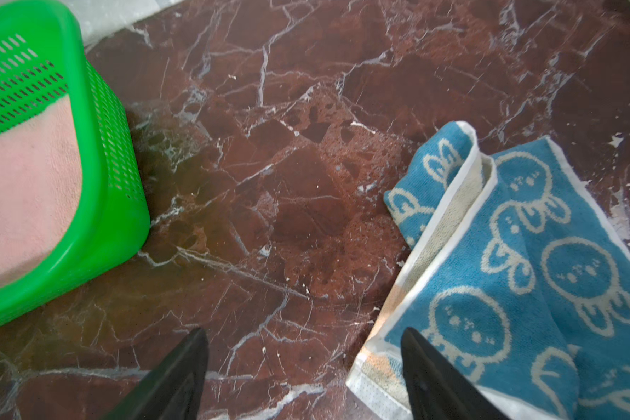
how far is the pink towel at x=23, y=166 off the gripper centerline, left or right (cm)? Maybe 28.2 centimetres to the left.
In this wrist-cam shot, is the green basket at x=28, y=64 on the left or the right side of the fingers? left
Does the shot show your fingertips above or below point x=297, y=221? In the shot, the fingertips are below point x=297, y=221.
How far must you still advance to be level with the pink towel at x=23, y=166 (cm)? 17.4 centimetres forward.
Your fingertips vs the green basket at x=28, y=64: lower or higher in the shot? The fingertips are lower in the shot.
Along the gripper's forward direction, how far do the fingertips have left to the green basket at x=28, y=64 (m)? 0.227 metres in the pointing direction.
